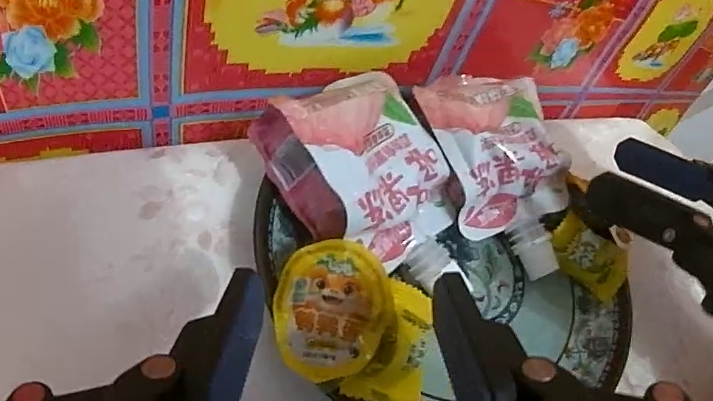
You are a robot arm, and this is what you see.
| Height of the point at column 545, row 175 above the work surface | 3.3 cm |
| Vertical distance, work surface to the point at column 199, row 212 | 0.0 cm |
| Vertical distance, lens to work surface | 15.2 cm |
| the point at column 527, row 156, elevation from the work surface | 3.8 cm |
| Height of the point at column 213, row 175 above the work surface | 0.0 cm |
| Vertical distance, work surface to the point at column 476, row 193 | 2.7 cm |
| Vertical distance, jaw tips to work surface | 3.6 cm |
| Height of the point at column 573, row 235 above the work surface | 2.0 cm |
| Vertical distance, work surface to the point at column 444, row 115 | 3.7 cm |
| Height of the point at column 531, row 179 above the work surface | 3.1 cm |
